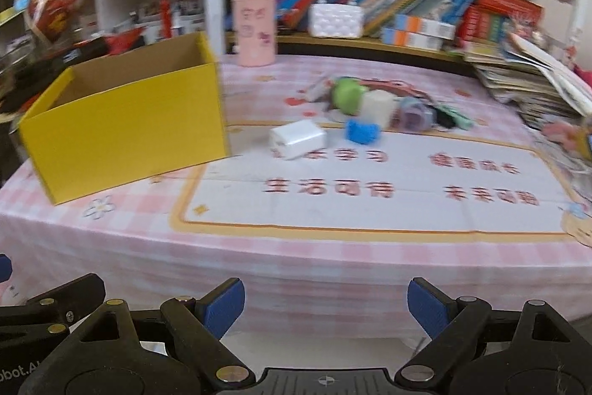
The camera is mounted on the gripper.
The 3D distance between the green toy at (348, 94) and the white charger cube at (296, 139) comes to 13.4 centimeters.
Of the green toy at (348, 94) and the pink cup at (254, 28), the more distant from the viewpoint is the pink cup.
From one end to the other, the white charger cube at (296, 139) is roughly 6.9 centimeters.
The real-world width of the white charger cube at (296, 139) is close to 4.3 centimeters.
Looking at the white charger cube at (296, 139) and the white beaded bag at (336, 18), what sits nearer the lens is the white charger cube.
